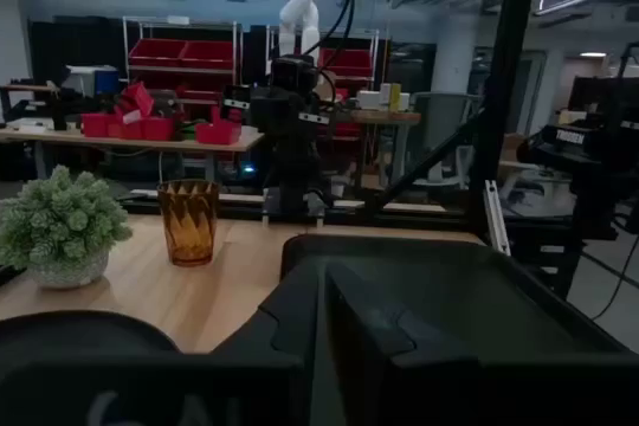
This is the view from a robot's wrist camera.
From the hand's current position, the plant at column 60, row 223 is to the left.
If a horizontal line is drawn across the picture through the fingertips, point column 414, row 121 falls above it.
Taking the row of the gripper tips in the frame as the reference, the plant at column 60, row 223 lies above it.
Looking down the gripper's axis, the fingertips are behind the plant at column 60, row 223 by 299mm.
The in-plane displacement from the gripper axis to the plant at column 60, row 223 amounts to 269mm left and 96mm down.
